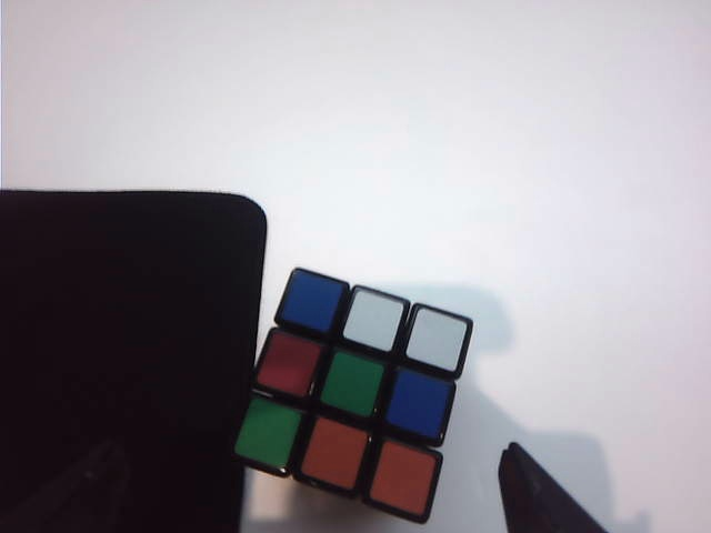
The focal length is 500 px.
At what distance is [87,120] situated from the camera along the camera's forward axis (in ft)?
0.768

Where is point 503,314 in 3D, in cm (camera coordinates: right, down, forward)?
(5.8, 2.0, 20.8)

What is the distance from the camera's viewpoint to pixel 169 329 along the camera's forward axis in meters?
0.202

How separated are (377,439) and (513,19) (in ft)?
0.707

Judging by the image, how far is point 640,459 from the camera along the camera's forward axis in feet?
0.627

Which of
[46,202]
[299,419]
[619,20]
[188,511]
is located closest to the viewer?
[299,419]

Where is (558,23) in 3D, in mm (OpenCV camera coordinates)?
(97, -119, 251)

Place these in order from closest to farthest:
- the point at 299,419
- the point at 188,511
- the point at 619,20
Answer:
the point at 299,419 < the point at 188,511 < the point at 619,20

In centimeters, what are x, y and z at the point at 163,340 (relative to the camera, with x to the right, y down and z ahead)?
(-7.8, 3.0, 20.1)

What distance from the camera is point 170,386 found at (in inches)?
7.69

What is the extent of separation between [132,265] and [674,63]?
267 mm

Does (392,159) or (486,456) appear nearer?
(486,456)

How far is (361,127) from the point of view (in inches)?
9.20

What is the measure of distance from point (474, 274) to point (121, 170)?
0.532ft

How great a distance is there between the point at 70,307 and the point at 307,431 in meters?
0.125

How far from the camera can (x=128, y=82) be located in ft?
0.788

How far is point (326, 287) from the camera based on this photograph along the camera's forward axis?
150mm

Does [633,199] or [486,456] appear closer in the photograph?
[486,456]

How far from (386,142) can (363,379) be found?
126mm

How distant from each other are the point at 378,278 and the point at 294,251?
37mm

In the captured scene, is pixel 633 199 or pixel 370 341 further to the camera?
pixel 633 199

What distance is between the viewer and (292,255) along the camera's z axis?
21.5 centimetres

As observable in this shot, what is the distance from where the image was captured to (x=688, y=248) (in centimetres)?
21.6
